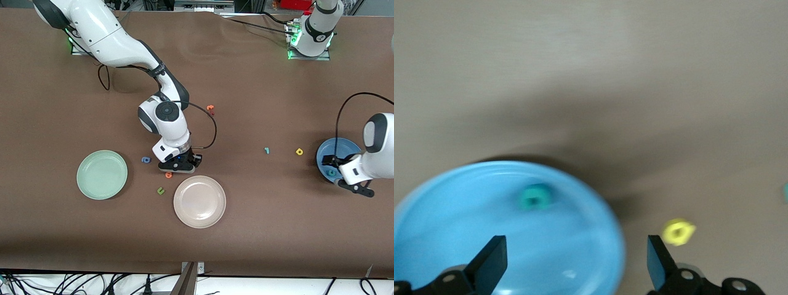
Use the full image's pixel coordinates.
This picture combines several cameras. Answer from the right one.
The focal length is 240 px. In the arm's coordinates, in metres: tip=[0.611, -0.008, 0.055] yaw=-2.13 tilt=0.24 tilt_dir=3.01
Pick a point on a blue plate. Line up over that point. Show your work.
Blue plate: pixel (469, 215)
Where the gripper would land: (575, 203)
Offset right in the picture: about -0.094 m
Offset up in the picture: about -0.008 m
Picture right, in the arm's axes = (cos(yaw), sin(yaw)) = (cos(-2.13), sin(-2.13)) = (-0.531, -0.848)
Picture up, in the arm's axes = (-sin(yaw), cos(yaw)) = (0.848, -0.531)
Move = offset right * picture right + offset up * picture up = -0.094 * (-0.531, -0.848) + (-0.008) * (0.848, -0.531) = (0.043, 0.084) m
Goal = tip + move = (0.611, -0.008) + (0.043, 0.084) = (0.654, 0.076) m
Length of the move = sqrt(0.043^2 + 0.084^2) = 0.094 m
Lined up before the move (within 0.02 m)? 0.094 >= 0.02, so no
